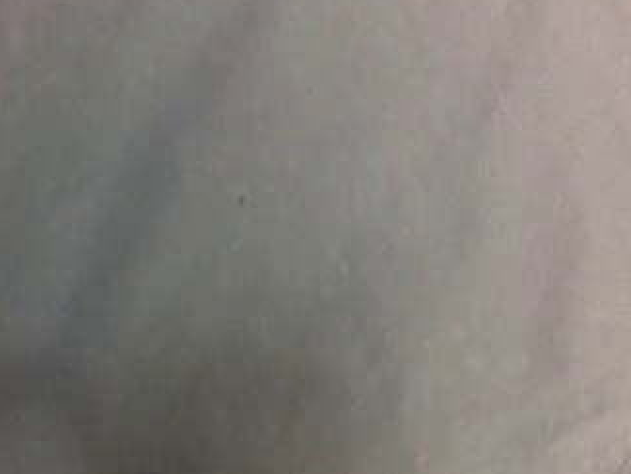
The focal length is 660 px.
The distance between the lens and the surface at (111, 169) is 0.121 metres.
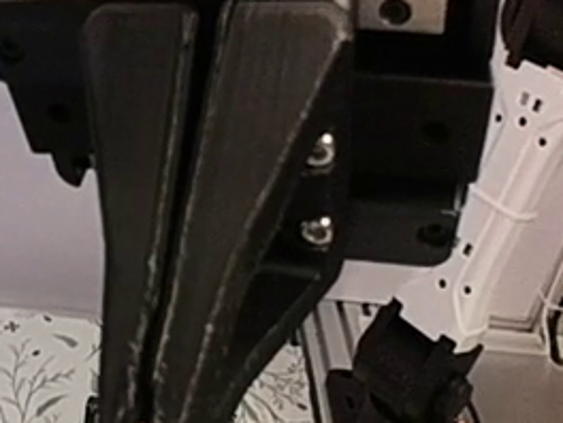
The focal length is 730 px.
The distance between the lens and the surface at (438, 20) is 0.132 metres.
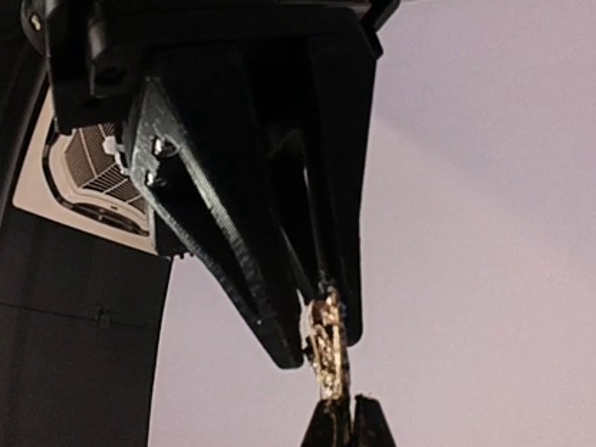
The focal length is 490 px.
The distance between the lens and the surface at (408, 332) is 0.652 metres.
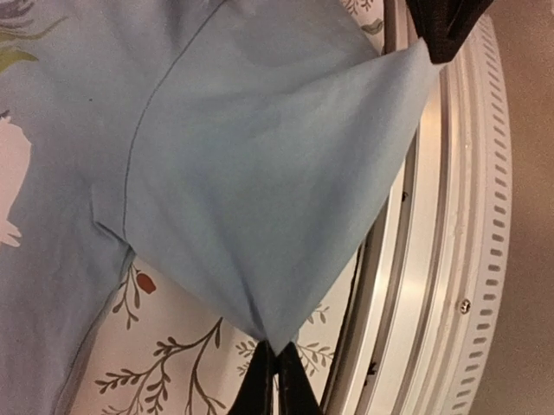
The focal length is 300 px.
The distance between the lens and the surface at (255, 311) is 0.128 metres.
